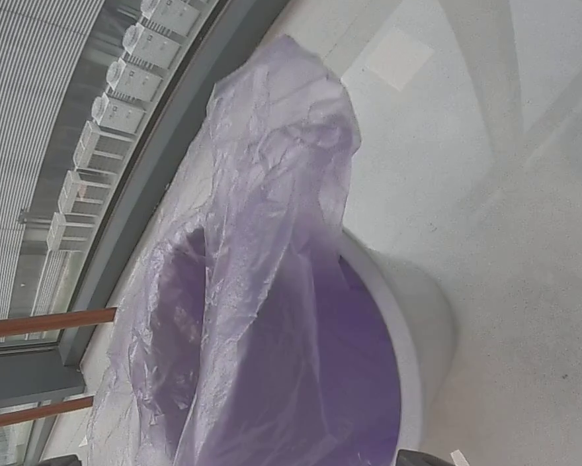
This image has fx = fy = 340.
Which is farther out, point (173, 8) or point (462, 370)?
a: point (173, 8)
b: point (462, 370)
a: point (173, 8)
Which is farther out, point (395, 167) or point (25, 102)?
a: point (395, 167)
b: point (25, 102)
b: point (25, 102)
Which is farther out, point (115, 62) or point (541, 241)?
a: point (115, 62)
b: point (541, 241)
a: point (115, 62)
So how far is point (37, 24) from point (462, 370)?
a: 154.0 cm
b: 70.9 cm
b: 70.9 cm
